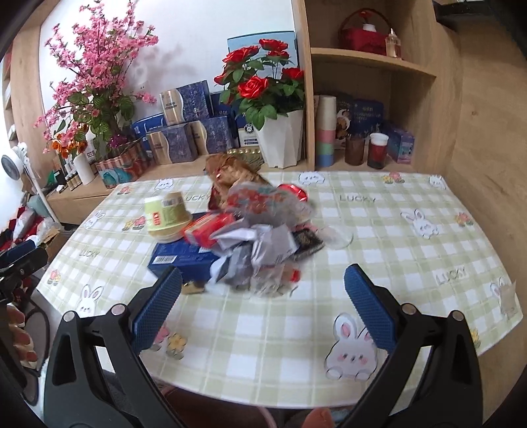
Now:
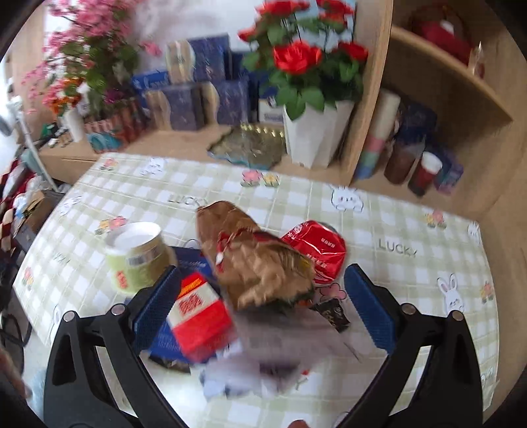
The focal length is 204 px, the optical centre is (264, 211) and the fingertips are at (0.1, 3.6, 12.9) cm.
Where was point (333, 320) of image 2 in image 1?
[309, 240]
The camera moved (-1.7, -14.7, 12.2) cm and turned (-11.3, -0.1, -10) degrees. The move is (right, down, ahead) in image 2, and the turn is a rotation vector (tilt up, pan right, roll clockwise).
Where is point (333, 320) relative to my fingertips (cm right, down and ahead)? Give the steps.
Same point in image 1: (309, 240)
Lens distortion: too large to triangulate
Estimated depth ≈ 22.3 cm
Right of the camera ≈ 8.9 cm
Down from the camera ≈ 14.1 cm
Offset = (right, down, depth) - fingertips = (8.9, 14.1, 22.3) - (0.1, 3.6, 12.9) = (8.8, 10.5, 9.4) cm
Would closing now pinch that exact spot? no
